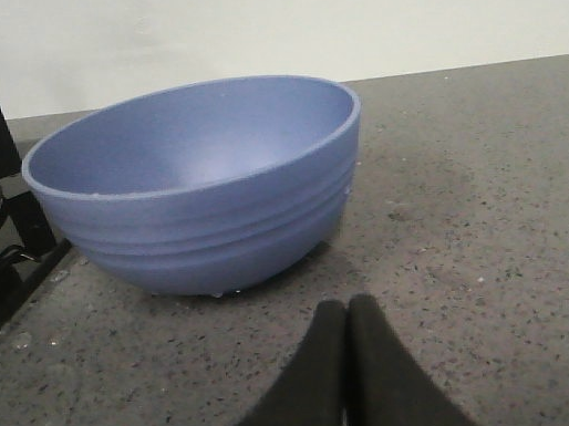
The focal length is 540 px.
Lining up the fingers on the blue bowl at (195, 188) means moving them 5.4 cm to the left and 0.5 cm up.
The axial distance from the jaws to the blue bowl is 7.9 cm.
